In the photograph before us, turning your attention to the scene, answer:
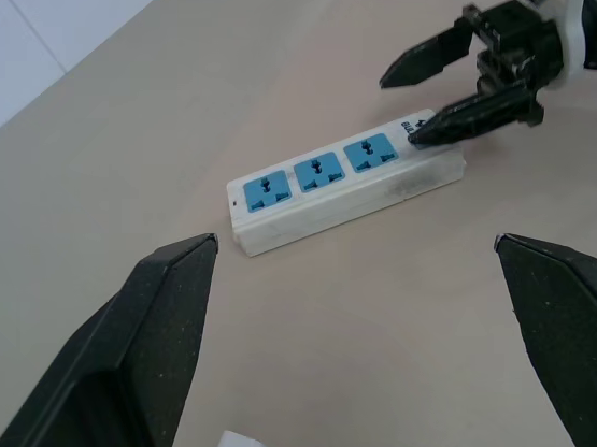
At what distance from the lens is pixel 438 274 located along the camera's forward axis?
266mm

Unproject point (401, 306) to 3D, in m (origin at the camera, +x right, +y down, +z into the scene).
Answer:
(0.063, 0.051, 0.258)

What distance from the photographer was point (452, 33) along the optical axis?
31.5cm

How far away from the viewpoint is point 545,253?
8.1cm

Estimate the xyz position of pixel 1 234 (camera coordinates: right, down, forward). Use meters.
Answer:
(-0.289, 0.011, 0.420)

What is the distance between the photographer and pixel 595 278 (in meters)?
0.07

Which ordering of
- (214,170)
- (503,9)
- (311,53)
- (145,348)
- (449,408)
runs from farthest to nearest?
(311,53) > (214,170) > (503,9) > (449,408) > (145,348)

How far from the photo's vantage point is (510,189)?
0.29 metres

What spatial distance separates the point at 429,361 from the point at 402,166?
13.4cm

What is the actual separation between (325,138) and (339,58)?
137 millimetres

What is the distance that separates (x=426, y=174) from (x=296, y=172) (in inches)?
3.75

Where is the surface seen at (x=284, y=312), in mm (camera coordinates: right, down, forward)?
(-9, 58, 278)

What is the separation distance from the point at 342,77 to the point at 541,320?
394 millimetres

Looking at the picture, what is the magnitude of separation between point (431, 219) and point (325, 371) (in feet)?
0.42

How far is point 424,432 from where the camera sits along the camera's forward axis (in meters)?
0.21

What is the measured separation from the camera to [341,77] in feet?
1.44

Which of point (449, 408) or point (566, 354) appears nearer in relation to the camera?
point (566, 354)

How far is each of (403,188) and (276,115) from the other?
0.17 m

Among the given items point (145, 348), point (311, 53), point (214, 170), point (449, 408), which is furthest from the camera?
point (311, 53)

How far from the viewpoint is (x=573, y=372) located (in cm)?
7.2

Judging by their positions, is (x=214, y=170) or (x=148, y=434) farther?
(x=214, y=170)

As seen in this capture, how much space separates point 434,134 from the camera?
0.28 metres

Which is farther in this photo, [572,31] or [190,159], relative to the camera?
[190,159]
